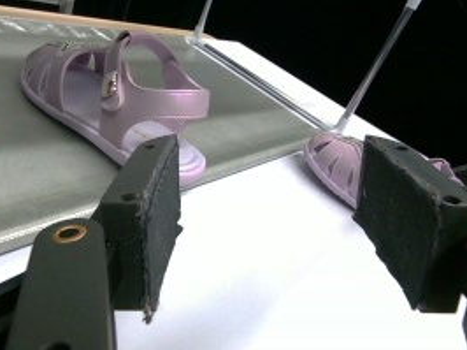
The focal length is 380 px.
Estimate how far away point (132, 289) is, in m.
0.07
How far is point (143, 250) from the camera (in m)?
0.07
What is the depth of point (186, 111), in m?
0.22
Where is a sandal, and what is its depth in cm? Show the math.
Location: (79, 87)
Edges: (57, 44), (179, 131)
Apparent size = √((179 − 57)² + (131 − 44)²) = 150 px
Actual size ≈ 10.8 cm
Distance from the camera = focal length × actual size / apparent size = 380 × 10.8 / 150 = 27.4 cm
